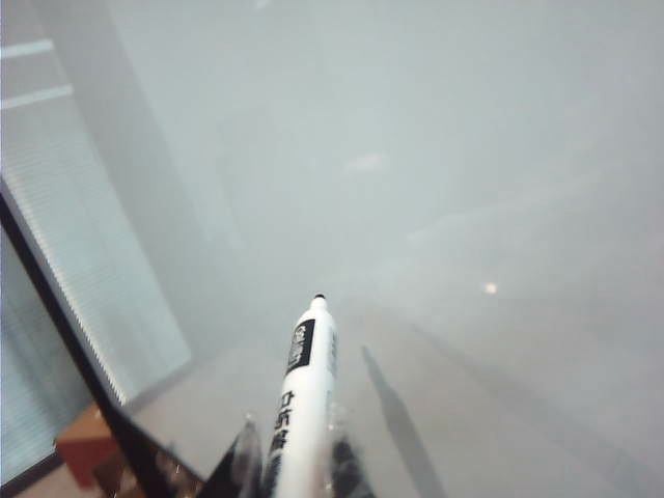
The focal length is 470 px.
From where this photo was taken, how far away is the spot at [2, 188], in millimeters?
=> Roughly 658 millimeters from the viewpoint.
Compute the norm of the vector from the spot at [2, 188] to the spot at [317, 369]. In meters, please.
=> Straight line: 0.711 meters.
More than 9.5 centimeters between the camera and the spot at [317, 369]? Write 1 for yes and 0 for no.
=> 1
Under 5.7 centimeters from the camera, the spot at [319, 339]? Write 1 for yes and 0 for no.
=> 0
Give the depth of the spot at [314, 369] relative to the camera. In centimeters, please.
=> 12.8 centimeters or so.
